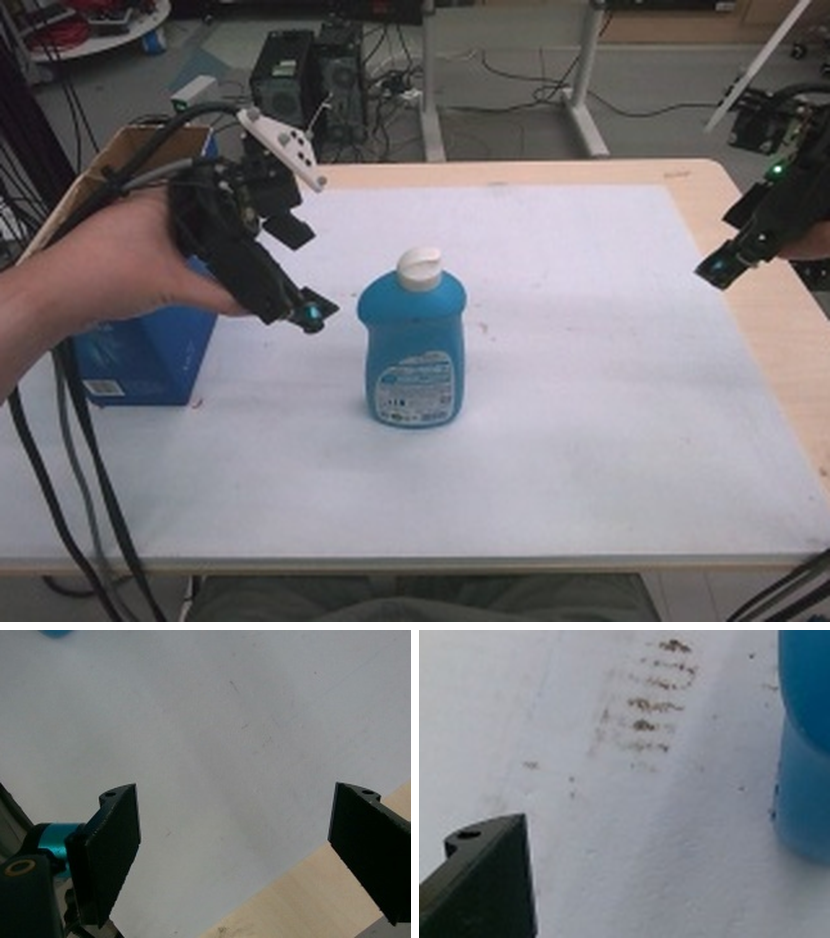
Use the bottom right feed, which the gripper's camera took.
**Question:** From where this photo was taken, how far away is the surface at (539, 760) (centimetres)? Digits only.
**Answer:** 29.6

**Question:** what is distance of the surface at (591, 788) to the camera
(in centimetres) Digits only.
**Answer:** 28.5

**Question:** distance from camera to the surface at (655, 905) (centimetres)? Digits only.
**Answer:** 25.9

